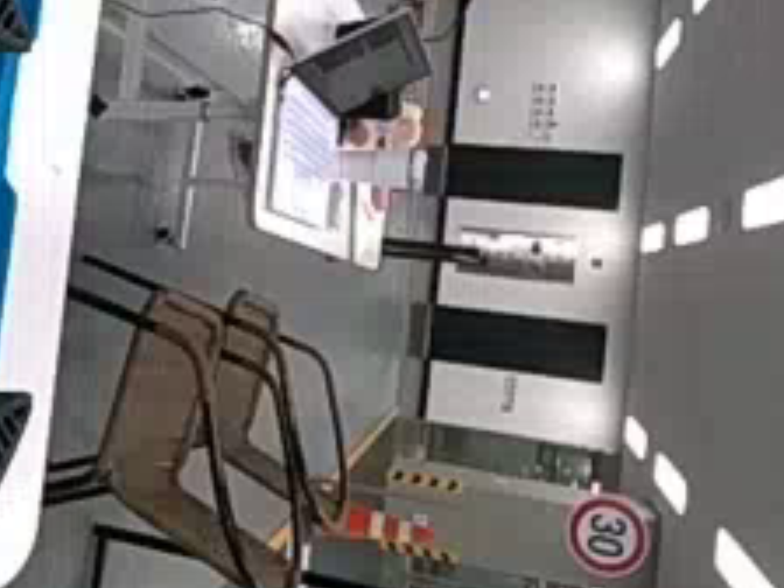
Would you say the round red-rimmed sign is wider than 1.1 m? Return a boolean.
False
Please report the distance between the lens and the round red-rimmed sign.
4.45 m.
